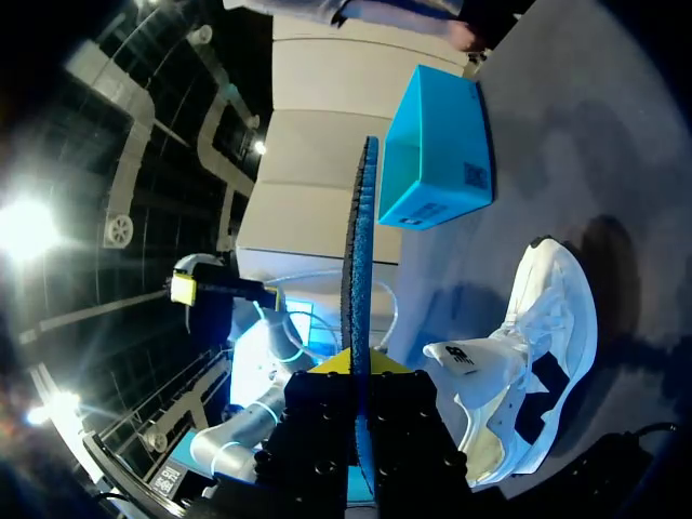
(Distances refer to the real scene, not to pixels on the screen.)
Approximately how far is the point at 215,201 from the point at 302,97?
352.5 cm

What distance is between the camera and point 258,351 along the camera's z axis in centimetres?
169.0

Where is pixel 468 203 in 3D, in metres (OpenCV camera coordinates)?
(0.195, -0.113, 0.371)

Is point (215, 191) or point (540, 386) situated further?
point (215, 191)

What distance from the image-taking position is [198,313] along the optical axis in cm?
23.2

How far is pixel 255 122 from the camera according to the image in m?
4.310

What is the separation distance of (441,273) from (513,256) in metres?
0.248

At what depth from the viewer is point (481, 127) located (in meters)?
0.334

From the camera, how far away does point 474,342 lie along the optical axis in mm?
164

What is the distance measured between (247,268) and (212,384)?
4.568 m

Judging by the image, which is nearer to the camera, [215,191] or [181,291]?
[181,291]

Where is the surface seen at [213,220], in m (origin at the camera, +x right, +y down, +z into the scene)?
(-3.242, -1.014, 4.172)

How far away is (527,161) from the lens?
9.56 inches

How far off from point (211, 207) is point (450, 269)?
5083mm

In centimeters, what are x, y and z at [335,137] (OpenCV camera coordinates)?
(-24.5, -123.3, 193.2)

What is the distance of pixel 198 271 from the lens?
0.238 metres

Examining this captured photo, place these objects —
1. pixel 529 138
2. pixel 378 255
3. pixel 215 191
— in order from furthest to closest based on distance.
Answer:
pixel 215 191 > pixel 378 255 > pixel 529 138

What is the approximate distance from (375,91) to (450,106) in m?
1.876

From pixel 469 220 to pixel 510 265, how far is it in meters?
0.157

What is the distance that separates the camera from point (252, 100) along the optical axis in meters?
3.812

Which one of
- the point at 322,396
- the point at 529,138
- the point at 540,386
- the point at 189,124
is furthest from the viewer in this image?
the point at 189,124

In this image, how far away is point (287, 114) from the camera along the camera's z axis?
1879 mm

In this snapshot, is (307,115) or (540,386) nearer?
(540,386)
